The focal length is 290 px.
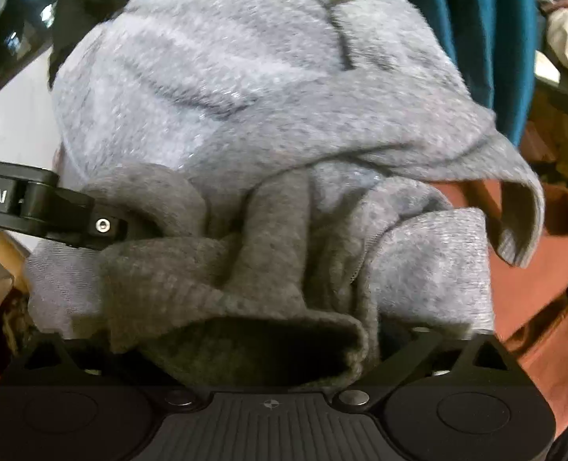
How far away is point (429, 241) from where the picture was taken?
0.116 metres

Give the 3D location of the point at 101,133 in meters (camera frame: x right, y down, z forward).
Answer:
(-0.104, -0.058, 0.143)

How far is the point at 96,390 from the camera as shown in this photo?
0.166 ft

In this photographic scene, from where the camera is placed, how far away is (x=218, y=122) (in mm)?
155

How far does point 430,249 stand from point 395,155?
0.173 feet

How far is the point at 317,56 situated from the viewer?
161 millimetres

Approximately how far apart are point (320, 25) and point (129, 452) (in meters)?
0.212

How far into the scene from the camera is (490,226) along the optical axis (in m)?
0.175

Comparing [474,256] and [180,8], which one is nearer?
[474,256]

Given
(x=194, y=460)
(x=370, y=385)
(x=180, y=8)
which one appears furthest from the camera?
(x=180, y=8)

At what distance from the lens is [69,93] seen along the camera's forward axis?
0.138 meters

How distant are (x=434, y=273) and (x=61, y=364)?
0.444 ft

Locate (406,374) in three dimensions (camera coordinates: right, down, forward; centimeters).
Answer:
(3.1, 3.5, 6.4)

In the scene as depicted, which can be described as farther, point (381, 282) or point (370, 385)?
point (381, 282)

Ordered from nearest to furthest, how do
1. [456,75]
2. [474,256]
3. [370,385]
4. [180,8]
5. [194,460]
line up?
[194,460], [370,385], [474,256], [180,8], [456,75]

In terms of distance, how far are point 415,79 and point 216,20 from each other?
0.120 m

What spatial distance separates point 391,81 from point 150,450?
18.1cm

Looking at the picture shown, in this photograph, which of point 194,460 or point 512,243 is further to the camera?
point 512,243

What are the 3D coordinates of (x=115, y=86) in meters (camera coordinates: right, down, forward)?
(-0.097, -0.087, 0.141)

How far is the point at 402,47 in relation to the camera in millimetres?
145

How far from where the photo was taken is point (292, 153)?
0.436 ft

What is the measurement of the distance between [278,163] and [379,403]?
0.106 meters

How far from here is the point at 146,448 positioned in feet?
0.126
